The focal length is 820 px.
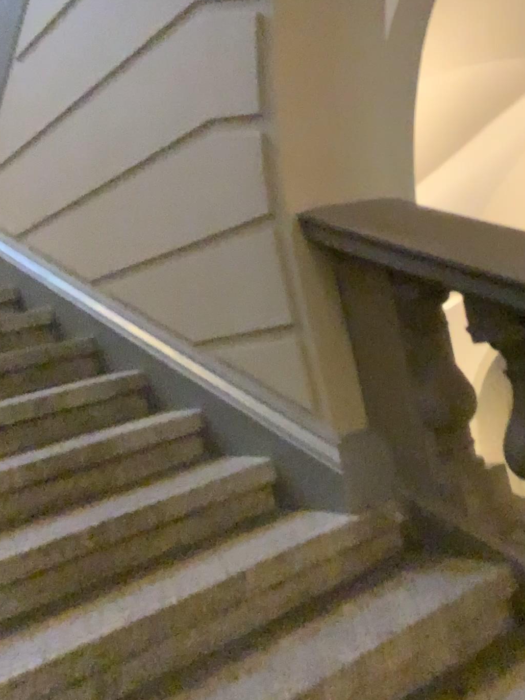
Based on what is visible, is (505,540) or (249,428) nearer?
(505,540)

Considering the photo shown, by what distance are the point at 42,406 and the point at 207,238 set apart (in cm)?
79

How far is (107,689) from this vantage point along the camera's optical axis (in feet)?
5.54

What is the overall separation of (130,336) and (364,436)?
1.07 m

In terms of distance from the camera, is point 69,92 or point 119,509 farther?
point 69,92

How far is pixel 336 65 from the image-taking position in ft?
7.24

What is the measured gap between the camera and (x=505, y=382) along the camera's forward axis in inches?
74.5

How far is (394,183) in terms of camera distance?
2.37 meters

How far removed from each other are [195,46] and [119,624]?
1.56m

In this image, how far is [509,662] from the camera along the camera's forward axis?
175 centimetres

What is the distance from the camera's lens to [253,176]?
2230 mm

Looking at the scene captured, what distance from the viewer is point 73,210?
3.18 metres

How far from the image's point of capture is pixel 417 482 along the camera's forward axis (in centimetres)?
214

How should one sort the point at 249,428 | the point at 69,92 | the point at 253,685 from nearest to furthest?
the point at 253,685 < the point at 249,428 < the point at 69,92

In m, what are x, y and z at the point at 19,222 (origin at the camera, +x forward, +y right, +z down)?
(3.62, -1.05, -0.55)

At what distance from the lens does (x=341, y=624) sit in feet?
5.89

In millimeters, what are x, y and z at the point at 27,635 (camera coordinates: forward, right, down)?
(1764, -506, 615)

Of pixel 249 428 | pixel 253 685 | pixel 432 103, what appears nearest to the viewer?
pixel 253 685

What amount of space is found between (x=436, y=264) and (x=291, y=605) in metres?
0.87

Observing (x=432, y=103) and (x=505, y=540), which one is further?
(x=432, y=103)

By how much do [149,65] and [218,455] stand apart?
1.22 m

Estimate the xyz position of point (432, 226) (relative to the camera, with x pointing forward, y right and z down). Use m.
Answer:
(2.07, 0.43, -0.31)

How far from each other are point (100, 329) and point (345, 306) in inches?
46.2
